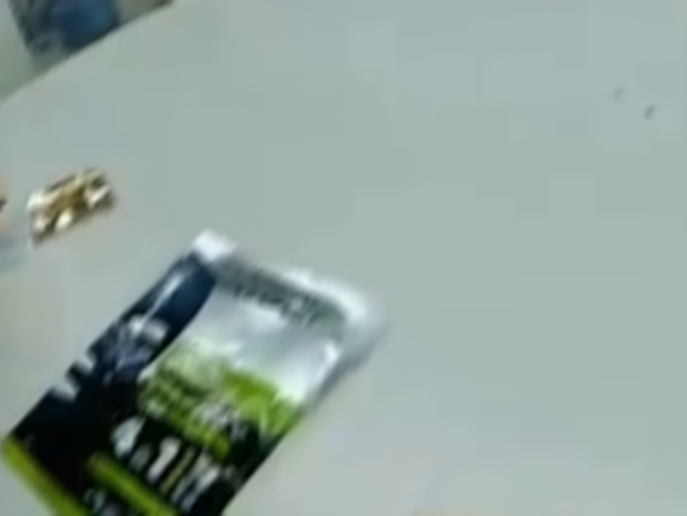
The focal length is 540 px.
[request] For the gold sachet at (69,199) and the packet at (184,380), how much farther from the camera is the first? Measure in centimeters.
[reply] 12.9 centimetres
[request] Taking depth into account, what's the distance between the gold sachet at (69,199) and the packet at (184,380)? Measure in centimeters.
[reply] 20.5 centimetres
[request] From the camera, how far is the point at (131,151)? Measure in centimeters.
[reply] 38.8 centimetres
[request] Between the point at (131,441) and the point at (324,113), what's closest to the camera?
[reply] the point at (131,441)
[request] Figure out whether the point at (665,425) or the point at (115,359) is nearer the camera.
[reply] the point at (665,425)
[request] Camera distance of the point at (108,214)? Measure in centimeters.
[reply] 32.5 centimetres
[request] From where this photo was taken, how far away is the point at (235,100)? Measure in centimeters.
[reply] 42.5 centimetres
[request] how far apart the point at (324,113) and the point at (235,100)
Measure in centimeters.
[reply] 8.7 centimetres
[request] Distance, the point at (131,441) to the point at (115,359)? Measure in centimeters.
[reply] 4.8 centimetres
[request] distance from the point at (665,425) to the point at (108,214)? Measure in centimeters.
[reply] 33.2 centimetres
